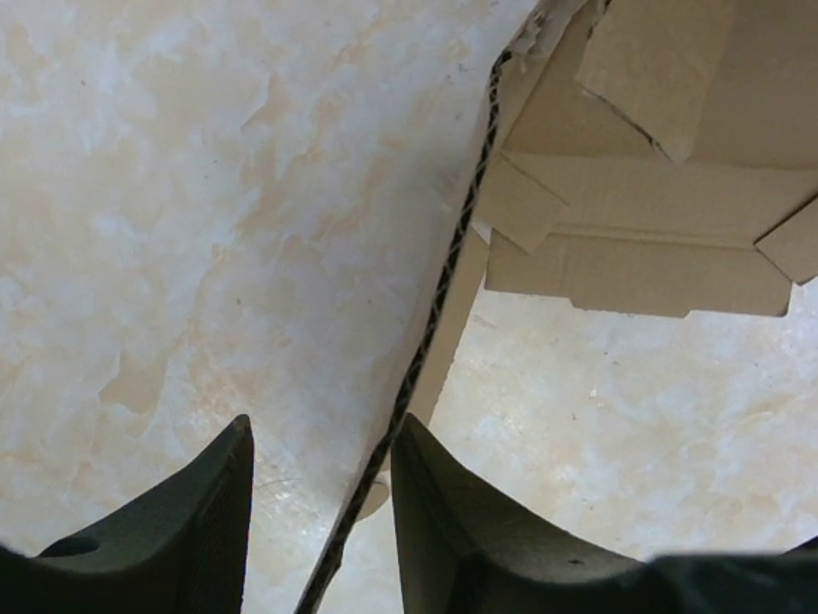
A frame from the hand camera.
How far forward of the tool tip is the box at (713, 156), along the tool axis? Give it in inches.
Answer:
5.4 inches.
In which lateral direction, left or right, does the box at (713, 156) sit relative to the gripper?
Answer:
Right.
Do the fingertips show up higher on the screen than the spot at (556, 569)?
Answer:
Yes.
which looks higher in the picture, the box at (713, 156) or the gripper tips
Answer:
The box at (713, 156).
